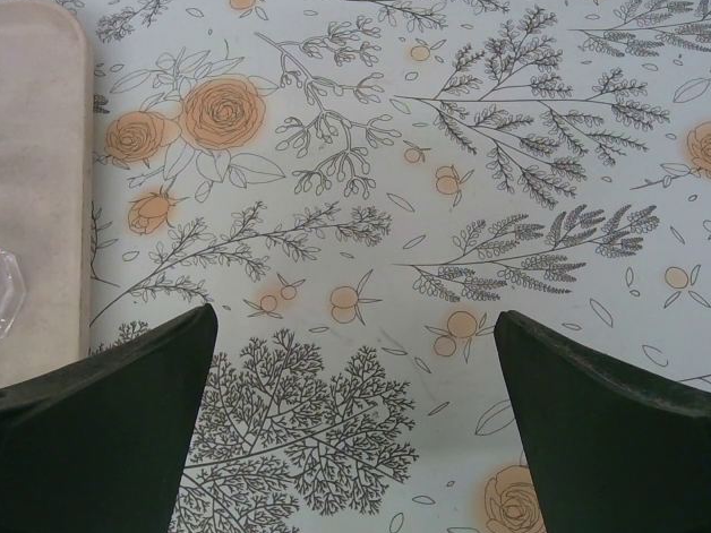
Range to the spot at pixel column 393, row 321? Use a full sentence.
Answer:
The spot at pixel column 393, row 321 lies at roughly 176 mm from the camera.
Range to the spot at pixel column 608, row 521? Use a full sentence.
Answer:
The spot at pixel column 608, row 521 lies at roughly 84 mm from the camera.
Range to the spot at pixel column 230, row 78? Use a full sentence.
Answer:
The spot at pixel column 230, row 78 lies at roughly 209 mm from the camera.
